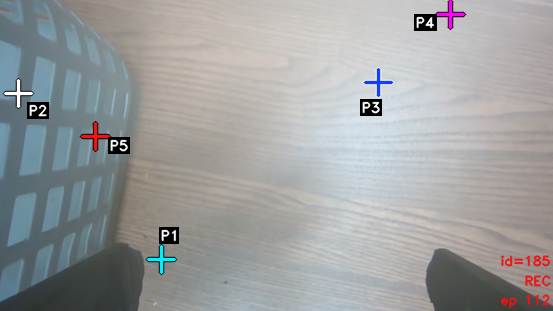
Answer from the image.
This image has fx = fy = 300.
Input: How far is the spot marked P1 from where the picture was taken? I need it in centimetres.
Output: About 30.1 cm.
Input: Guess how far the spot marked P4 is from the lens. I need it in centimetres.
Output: About 28.3 cm.
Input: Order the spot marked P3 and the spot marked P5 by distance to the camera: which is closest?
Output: The spot marked P5.
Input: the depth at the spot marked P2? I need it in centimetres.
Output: About 14.0 cm.
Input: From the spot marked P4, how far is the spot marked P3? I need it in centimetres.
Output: About 9.4 cm.
